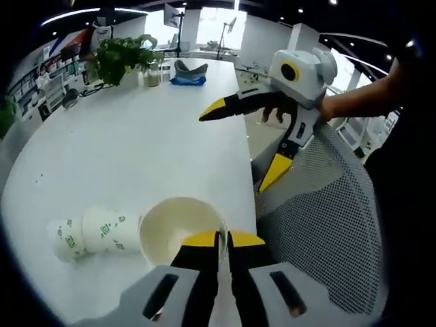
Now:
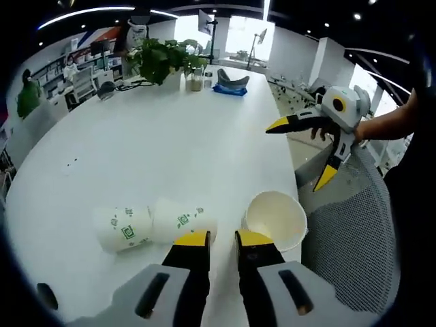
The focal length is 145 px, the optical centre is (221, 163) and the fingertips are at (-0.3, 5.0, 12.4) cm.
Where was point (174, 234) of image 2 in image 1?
[101, 244]
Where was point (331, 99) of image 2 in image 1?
[279, 66]
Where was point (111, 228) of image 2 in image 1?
[59, 238]
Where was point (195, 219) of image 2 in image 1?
[116, 228]
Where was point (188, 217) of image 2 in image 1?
[109, 227]
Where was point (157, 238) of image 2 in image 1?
[89, 247]
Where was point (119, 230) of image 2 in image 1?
[64, 240]
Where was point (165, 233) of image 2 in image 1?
[93, 242]
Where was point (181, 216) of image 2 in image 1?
[103, 225]
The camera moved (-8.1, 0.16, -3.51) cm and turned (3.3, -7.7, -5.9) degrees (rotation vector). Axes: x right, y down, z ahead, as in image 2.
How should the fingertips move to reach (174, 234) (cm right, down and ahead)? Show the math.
In image 1: (101, 244)
Lens distortion: too large to triangulate
Depth by eye: about 15.7 cm
Right of the camera: about -5.8 cm
Down from the camera: about 8.9 cm
From the fingertips = (right, down, depth) - fingertips = (-5.8, 8.9, 15.7) - (-0.3, 5.0, 12.4) = (-5.5, 3.9, 3.3) cm
If I closed now, would that point be between the fingertips? no
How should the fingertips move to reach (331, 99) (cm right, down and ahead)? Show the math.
In image 1: (279, 66)
Lens distortion: too large to triangulate
Depth by eye: about 17.6 cm
Right of the camera: about 19.0 cm
Down from the camera: about -11.0 cm
From the fingertips = (right, down, depth) - fingertips = (19.0, -11.0, 17.6) - (-0.3, 5.0, 12.4) = (19.3, -16.0, 5.2) cm
If I closed now, would that point be between the fingertips? no
